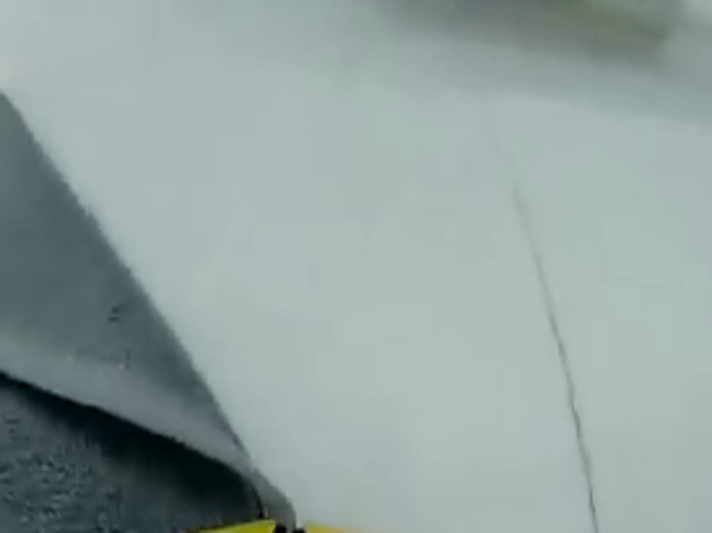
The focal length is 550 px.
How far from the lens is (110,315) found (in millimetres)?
155

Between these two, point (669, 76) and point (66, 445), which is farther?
point (669, 76)

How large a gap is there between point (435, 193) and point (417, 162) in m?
0.019

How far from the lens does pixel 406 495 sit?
0.144m

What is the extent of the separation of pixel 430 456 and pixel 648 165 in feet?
0.614

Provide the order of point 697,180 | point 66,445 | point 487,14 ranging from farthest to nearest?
point 487,14 → point 697,180 → point 66,445

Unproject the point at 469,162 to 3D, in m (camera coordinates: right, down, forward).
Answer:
(0.049, -0.044, 0.228)

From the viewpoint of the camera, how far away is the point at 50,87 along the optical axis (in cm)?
24.3

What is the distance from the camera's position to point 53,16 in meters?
0.291

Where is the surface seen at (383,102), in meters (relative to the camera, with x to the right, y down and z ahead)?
(0.014, -0.076, 0.248)

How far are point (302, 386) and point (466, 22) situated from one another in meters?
0.252

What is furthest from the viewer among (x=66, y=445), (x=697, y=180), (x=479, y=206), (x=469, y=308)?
(x=697, y=180)

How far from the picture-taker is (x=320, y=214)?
0.664ft

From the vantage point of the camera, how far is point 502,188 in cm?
22.1

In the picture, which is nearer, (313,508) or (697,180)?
(313,508)

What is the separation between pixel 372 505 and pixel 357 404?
0.101 feet

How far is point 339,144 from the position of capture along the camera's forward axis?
227mm

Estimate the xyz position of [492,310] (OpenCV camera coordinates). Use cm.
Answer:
(4.7, 1.5, 18.4)

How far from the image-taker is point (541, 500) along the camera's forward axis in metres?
0.145

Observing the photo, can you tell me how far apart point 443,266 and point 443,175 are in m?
0.047

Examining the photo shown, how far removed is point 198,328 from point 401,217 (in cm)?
8.6

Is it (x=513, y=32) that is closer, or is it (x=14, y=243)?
(x=14, y=243)

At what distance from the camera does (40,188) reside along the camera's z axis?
0.184 meters
